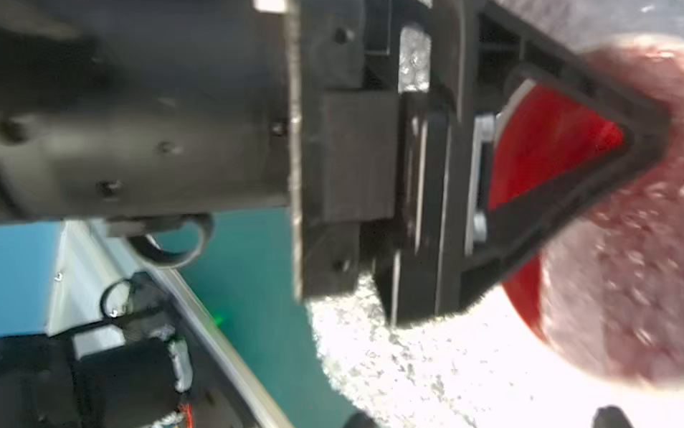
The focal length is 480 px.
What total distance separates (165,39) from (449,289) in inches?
3.04

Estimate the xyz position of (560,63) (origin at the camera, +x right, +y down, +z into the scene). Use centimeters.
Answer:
(4.9, -3.2, 9.9)

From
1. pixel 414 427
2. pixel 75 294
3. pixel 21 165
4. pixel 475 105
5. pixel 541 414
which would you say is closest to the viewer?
pixel 475 105

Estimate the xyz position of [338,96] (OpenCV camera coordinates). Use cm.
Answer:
(0.0, -2.1, 9.6)

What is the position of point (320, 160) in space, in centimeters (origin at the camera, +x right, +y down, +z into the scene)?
(-0.3, -1.0, 9.8)

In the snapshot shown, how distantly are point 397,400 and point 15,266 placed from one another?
22.47 inches

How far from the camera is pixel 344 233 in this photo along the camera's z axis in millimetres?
104

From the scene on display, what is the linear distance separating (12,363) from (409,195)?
36.4 cm

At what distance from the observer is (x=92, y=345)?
0.51 m

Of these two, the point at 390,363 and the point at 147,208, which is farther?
the point at 390,363

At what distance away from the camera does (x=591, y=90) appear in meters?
0.10

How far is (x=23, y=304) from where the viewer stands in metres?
0.72

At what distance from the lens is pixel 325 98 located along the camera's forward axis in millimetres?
96

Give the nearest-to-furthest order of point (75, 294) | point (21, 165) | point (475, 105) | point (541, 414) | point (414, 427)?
point (475, 105) < point (21, 165) < point (541, 414) < point (414, 427) < point (75, 294)

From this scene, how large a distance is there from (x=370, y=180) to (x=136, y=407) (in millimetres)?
379

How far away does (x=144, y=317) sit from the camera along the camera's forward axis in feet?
1.57

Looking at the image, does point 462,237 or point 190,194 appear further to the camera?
point 190,194

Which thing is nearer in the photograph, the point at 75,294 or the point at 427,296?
the point at 427,296

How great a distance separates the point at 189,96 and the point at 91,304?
22.18 inches

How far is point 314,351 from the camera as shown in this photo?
1.111 feet

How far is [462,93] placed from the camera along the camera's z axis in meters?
0.09

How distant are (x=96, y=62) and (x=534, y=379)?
197mm

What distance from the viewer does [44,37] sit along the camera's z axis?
109 mm
